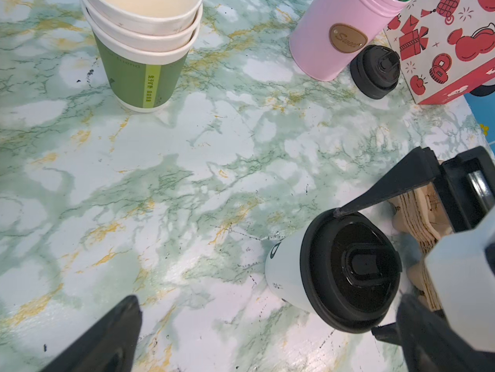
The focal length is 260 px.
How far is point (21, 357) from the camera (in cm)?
19.6
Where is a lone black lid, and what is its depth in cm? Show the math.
Position in the image: (374, 70)
Opposite edges: (358, 89), (395, 52)
Apparent size = √((395 - 358)² + (89 - 52)²) = 52 px
Actual size ≈ 9.5 cm
Depth = focal length · actual size / apparent size = 260 · 9.5 / 52 = 47.5 cm
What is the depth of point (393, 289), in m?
0.206
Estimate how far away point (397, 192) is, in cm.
17.6
